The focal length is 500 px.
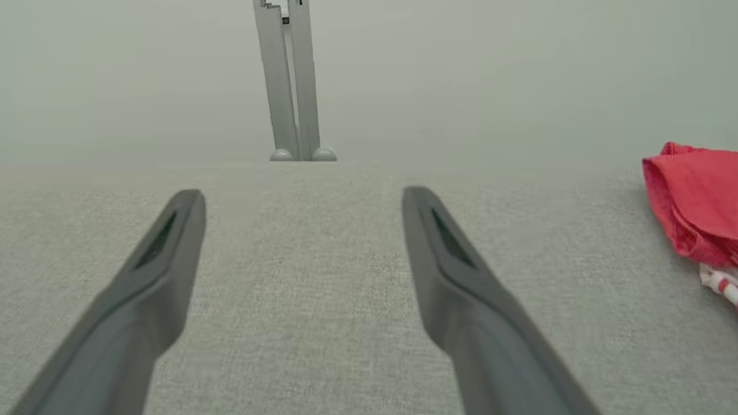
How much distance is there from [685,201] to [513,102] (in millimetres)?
415

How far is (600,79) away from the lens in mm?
714

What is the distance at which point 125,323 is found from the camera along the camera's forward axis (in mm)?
72

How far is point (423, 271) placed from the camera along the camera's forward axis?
0.095 metres

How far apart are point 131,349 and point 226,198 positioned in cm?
35.0

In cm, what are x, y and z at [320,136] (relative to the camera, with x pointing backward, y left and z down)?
(-79.2, 7.8, -11.4)

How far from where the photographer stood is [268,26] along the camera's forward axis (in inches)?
27.58

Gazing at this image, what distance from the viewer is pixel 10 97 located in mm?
786

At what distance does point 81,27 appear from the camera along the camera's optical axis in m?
0.711

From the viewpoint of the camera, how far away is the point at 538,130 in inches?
29.93

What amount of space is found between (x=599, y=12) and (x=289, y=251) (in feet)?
1.814

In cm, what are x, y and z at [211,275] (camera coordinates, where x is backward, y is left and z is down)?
(-32.1, 10.4, 4.5)

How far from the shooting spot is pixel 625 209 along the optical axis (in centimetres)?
38.7

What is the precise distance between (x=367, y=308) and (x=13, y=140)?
880 mm

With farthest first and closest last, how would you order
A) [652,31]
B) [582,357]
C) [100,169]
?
[652,31] → [100,169] → [582,357]

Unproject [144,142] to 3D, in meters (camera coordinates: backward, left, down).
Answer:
(-0.819, 0.394, -0.112)

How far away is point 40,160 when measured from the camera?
0.856 metres

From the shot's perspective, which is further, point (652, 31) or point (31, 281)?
point (652, 31)

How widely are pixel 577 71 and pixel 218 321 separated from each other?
0.615m

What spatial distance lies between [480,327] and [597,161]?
770 mm

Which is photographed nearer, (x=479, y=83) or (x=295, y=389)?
(x=295, y=389)

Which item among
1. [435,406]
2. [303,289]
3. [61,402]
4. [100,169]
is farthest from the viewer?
[100,169]

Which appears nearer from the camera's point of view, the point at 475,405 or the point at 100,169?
the point at 475,405
